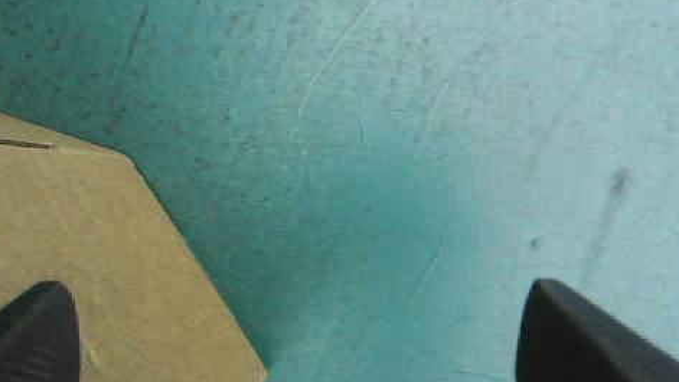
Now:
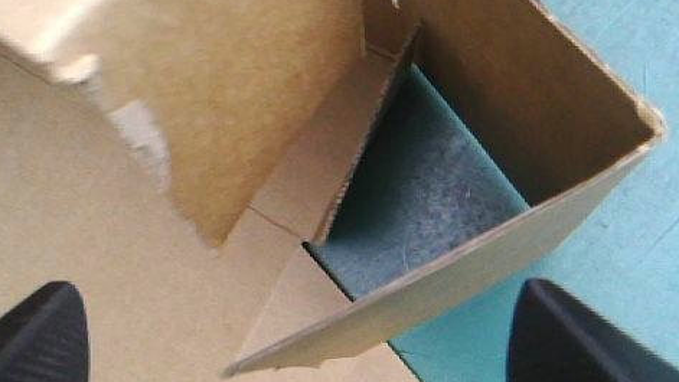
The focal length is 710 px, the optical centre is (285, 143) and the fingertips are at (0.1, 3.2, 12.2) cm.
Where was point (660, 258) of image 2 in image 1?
[410, 324]
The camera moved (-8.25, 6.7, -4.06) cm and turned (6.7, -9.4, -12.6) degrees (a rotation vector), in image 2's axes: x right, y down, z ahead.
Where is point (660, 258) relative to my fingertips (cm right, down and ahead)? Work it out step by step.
In image 1: (410, 324)
Lens distortion: small
Corrected for the turn = (410, 324) rotated by (-6.7, 9.4, 12.6) degrees = (485, 463)
Disparity in y = 463 - 258 = 205 px
Pixels from centre = 463 - 143 = 320 px
Depth = (focal length * move down - pixels from centre * move ahead) / disparity = (710 * 6.7 - 320 * (-4.06)) / 205 = (4757 - (-1299.2)) / 205 = 6056.2 / 205 = 29.5 cm
Right of the camera = (x - centre x) * depth / focal length = (660 - 285) * 29.5 / 710 = 15.6 cm
Down from the camera = (y - centre y) * depth / focal length = (258 - 143) * 29.5 / 710 = 4.8 cm
Offset = (right, down, depth) - fingertips = (15.6, 4.8, 29.5) - (0.1, 3.2, 12.2) = (15.5, 1.6, 17.3) cm
Between the fingers? no
